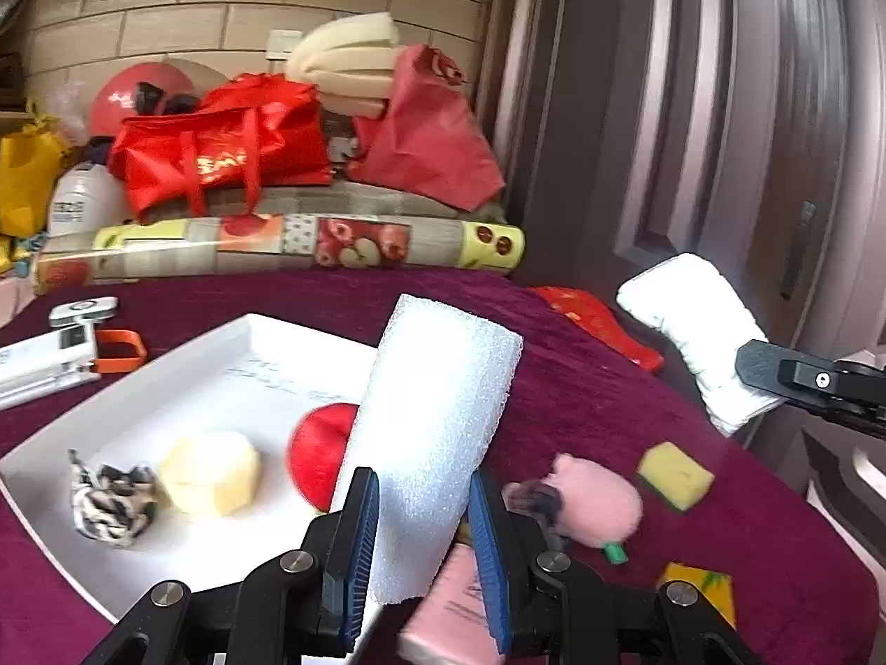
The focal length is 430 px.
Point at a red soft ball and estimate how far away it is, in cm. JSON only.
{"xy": [318, 450], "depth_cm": 22.0}
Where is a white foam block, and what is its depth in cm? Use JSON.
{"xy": [436, 440], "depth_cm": 11.2}
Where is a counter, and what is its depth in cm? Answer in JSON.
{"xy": [740, 552], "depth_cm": 25.9}
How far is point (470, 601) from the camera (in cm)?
19.5
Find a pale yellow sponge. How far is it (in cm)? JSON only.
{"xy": [209, 473], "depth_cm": 23.7}
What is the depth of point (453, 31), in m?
0.896
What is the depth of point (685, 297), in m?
0.154
